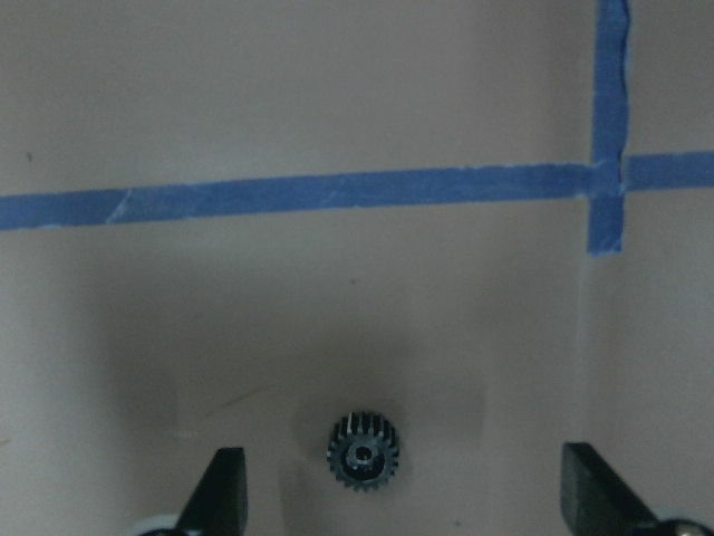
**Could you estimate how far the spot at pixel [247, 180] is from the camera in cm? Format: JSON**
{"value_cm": 15}

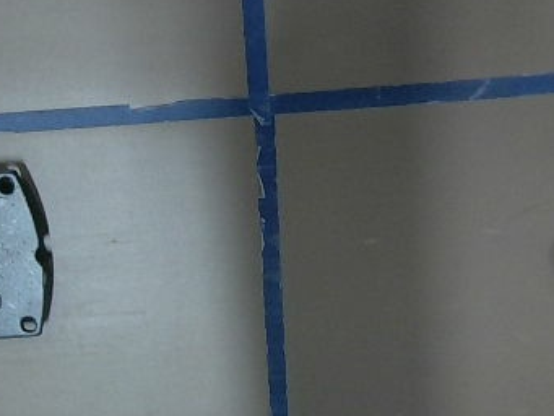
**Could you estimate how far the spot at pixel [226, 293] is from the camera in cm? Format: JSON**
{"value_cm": 39}

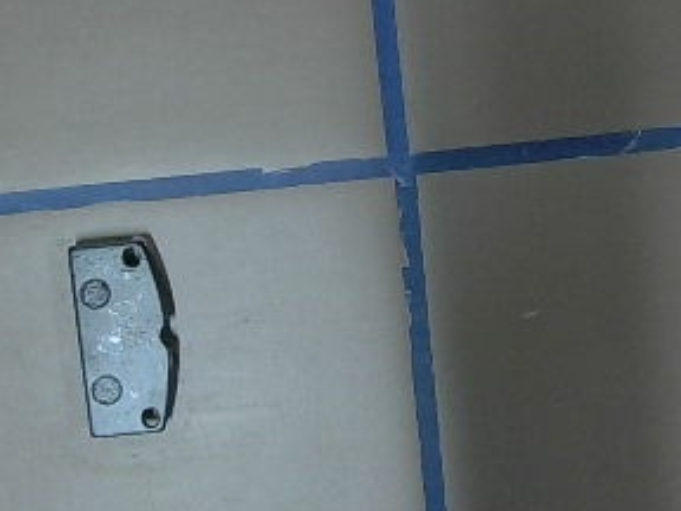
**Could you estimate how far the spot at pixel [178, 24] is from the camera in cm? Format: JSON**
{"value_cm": 48}

